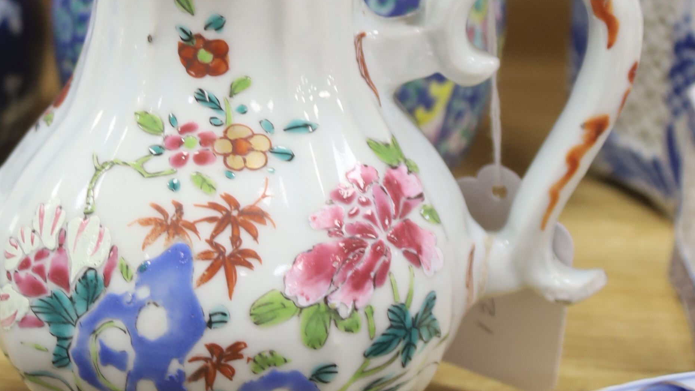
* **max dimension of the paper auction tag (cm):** 5.6
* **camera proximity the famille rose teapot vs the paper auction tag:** famille rose teapot
